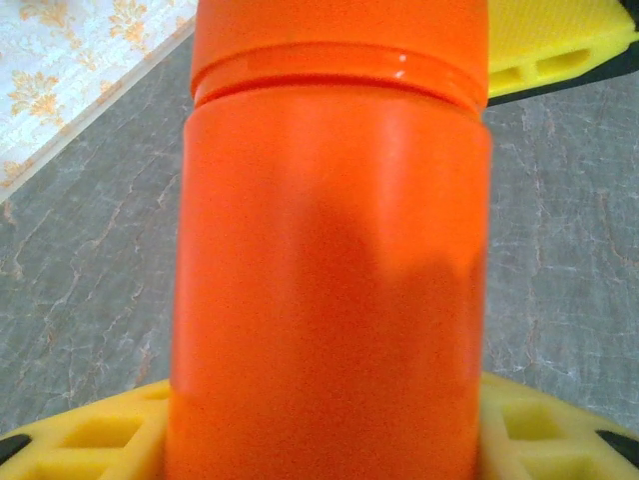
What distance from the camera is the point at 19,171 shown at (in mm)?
414

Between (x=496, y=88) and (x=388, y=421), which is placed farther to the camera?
(x=496, y=88)

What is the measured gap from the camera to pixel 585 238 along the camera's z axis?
0.302 metres

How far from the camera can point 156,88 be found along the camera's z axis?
46.0cm

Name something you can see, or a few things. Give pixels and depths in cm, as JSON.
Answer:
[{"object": "bottle", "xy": [329, 280], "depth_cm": 5.2}]

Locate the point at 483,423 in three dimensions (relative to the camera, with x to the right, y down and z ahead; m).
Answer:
(0.027, 0.030, 0.063)

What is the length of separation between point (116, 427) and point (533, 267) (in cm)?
30.3

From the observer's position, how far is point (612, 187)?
322 millimetres

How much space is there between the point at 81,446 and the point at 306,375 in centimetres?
4.3

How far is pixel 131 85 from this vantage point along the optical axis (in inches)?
18.62

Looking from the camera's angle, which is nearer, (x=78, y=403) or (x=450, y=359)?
(x=450, y=359)

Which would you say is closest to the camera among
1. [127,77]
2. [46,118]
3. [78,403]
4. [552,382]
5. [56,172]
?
[552,382]

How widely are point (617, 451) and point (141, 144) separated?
1.457 ft

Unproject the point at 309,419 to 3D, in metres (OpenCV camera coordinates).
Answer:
(-0.001, 0.024, 0.052)

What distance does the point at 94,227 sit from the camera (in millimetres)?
364

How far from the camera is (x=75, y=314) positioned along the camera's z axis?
320mm

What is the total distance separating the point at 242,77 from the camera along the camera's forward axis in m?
0.055

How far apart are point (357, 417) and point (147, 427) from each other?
0.036 meters
